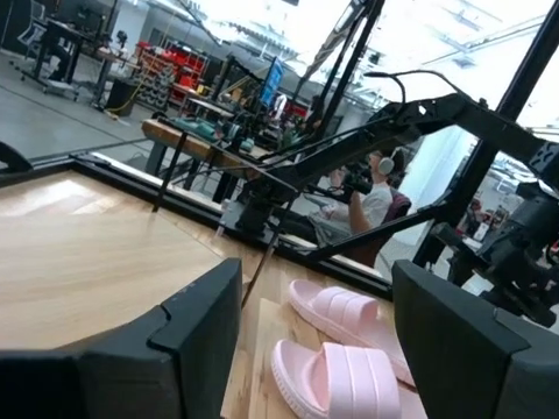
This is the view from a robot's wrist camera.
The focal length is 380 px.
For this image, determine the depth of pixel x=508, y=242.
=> 488 millimetres
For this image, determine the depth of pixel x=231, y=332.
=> 91 millimetres
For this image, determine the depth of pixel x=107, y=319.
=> 320 millimetres
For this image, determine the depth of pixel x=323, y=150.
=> 650 millimetres
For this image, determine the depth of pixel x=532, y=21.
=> 3554 millimetres
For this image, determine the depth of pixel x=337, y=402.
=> 341 millimetres
